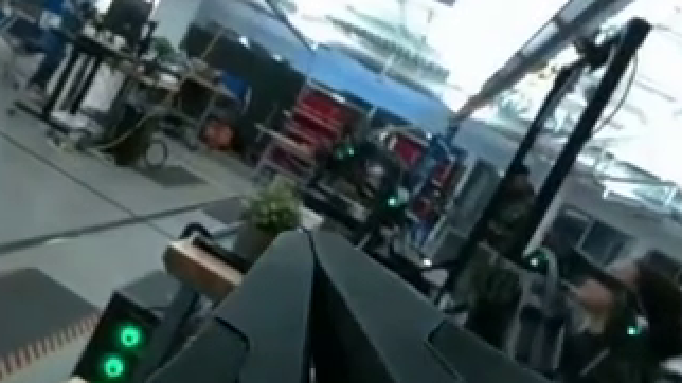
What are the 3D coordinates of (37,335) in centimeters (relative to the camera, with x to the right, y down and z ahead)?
(-121.9, 58.0, 265.6)

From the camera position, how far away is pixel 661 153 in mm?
5297

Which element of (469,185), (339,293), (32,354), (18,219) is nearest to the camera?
(339,293)

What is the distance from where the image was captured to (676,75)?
5243 millimetres

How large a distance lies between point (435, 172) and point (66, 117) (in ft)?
10.23

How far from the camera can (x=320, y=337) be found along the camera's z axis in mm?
93

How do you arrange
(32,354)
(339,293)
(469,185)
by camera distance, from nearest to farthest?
(339,293), (32,354), (469,185)

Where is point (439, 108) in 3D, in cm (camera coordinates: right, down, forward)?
(75.7, -65.9, 552.0)

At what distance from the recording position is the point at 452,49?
544.8 centimetres

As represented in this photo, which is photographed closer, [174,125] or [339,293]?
[339,293]

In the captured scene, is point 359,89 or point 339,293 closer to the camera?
point 339,293

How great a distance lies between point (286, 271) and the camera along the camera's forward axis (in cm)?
8.9

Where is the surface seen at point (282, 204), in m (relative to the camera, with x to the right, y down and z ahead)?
(-0.174, 0.035, 2.002)

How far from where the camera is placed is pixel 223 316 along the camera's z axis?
74mm

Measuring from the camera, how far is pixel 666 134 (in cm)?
528.4

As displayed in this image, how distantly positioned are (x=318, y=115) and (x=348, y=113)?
24.5 centimetres

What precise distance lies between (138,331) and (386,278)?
7.526 feet

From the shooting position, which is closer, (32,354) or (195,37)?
(32,354)

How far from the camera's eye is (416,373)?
6.6cm

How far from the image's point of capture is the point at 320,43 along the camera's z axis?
5.63 meters

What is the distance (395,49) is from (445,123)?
711mm

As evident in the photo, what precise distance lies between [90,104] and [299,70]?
1.84m

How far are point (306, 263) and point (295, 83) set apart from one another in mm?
5702
